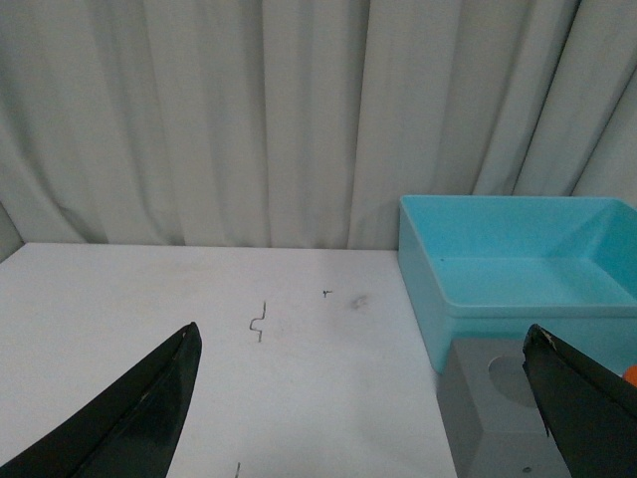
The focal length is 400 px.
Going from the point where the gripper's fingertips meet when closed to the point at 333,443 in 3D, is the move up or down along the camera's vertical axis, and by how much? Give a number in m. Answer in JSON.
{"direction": "down", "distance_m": 0.156}

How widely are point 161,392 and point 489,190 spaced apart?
1.837 ft

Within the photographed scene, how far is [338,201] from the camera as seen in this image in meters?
0.574

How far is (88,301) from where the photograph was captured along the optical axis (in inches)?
20.31

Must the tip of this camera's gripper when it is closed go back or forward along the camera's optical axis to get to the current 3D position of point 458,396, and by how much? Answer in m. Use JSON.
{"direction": "forward", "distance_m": 0.226}

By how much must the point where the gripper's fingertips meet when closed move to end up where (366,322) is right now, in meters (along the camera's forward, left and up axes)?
(0.384, -0.050, -0.073)

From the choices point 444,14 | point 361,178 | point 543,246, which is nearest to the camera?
point 444,14

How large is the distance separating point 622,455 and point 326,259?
0.531 meters

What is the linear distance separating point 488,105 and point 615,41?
0.458ft

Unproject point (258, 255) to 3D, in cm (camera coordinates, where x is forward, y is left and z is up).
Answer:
(60.7, 9.1, -1.6)

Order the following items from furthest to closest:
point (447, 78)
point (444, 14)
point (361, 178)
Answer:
point (361, 178)
point (447, 78)
point (444, 14)

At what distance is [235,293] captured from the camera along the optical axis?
0.530 m

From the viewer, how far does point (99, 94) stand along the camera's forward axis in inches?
18.76

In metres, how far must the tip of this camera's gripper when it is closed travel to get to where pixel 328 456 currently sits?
0.289

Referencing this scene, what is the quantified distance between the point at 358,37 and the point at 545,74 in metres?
0.231

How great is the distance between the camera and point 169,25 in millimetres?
434

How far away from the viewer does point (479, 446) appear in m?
0.282

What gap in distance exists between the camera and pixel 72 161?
1.798ft

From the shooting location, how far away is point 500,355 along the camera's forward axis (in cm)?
33.3

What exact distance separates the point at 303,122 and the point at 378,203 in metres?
0.157

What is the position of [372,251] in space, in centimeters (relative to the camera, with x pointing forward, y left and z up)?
(62.0, -8.5, -1.0)

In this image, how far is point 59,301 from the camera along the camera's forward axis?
0.516 m

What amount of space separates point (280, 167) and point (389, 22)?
218mm

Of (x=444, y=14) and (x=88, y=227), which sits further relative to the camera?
(x=88, y=227)

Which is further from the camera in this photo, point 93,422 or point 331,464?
point 331,464

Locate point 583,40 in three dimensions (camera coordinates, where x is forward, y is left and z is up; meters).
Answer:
(0.441, -0.298, 0.229)

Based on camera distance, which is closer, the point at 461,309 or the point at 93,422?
the point at 93,422
